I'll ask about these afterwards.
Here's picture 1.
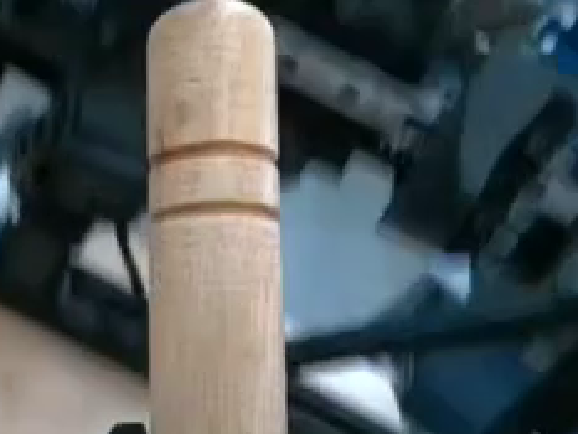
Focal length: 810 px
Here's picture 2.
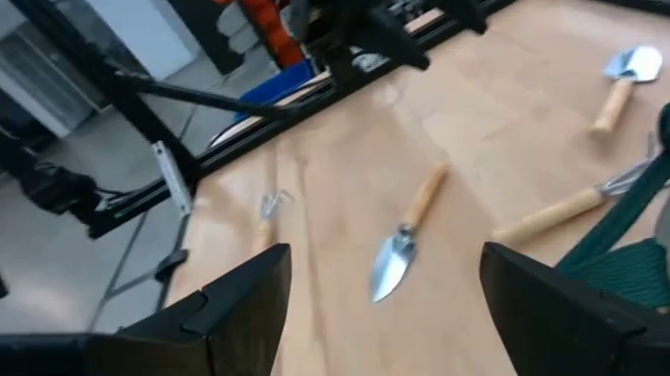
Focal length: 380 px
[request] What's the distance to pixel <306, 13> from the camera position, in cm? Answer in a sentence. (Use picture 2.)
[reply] It's about 26.4 cm away.
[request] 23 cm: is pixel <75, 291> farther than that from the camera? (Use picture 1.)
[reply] yes
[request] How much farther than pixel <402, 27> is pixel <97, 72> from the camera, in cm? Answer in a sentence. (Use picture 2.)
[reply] It's 36.3 cm deeper.
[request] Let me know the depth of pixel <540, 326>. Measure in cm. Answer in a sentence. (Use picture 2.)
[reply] I'd estimate 7.6 cm.
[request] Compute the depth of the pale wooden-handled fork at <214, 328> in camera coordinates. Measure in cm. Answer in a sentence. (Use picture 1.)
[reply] I'd estimate 9.3 cm.
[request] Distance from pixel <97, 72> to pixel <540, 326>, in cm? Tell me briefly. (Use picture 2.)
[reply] ~74.5 cm
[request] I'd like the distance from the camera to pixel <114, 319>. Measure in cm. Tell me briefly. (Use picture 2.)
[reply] 218.0 cm, roughly.
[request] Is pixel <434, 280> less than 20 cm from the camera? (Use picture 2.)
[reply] no
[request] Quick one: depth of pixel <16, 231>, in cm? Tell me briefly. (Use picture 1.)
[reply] 51.7 cm from the camera.
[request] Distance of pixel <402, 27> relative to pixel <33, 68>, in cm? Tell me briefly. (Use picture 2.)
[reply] 602.3 cm
